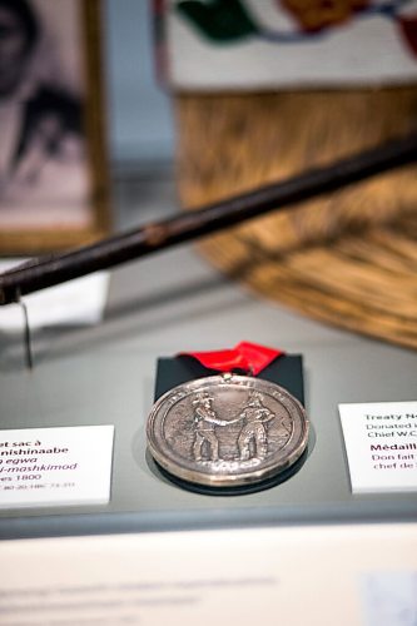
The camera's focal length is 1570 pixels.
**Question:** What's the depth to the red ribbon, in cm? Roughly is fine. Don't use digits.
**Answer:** Seventy-nine centimetres.

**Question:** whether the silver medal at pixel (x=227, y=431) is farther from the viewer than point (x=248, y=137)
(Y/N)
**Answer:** N.

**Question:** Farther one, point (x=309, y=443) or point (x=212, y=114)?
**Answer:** Point (x=212, y=114).

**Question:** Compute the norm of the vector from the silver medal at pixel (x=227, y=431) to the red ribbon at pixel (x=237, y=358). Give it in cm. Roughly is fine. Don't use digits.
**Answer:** Six centimetres.

